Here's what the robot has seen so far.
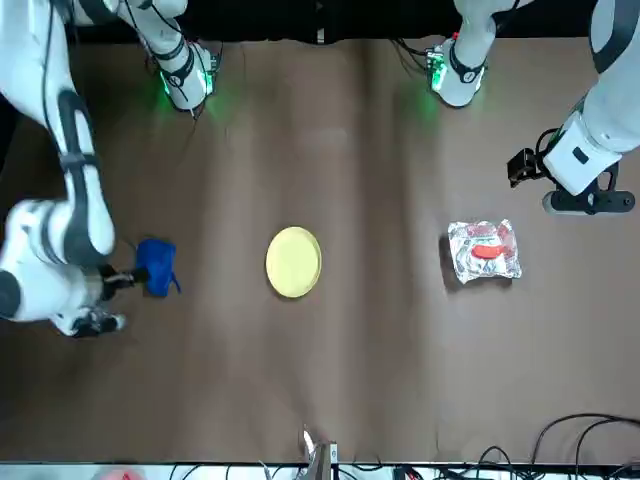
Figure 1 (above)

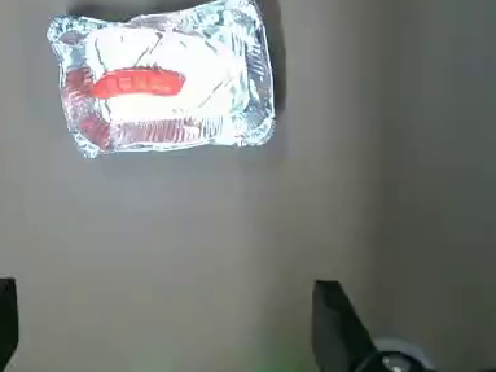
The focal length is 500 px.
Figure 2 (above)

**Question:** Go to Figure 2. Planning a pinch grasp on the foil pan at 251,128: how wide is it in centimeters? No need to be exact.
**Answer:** Roughly 15 cm.

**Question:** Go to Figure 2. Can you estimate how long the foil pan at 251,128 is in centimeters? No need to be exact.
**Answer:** Roughly 23 cm.

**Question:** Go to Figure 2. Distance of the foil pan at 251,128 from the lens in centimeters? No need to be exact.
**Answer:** Roughly 53 cm.

